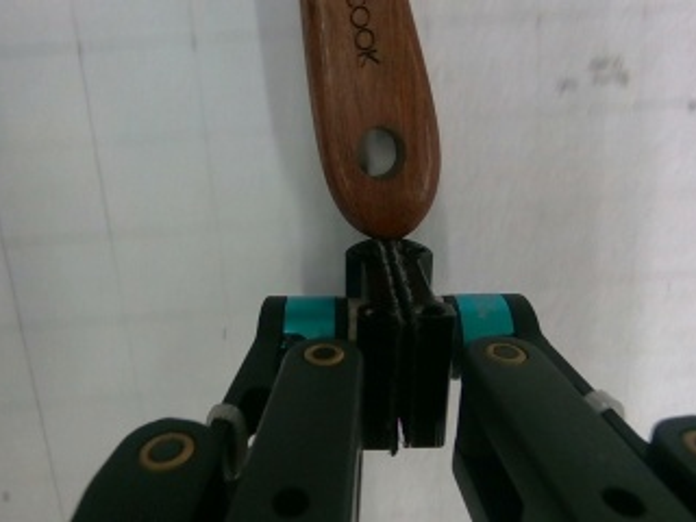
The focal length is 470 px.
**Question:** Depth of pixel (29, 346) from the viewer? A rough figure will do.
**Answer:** 11 cm

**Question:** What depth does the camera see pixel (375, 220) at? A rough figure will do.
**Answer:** 9 cm

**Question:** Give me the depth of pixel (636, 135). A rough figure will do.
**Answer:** 11 cm

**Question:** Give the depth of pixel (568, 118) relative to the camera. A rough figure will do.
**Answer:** 10 cm

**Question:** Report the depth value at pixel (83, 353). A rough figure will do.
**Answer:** 11 cm

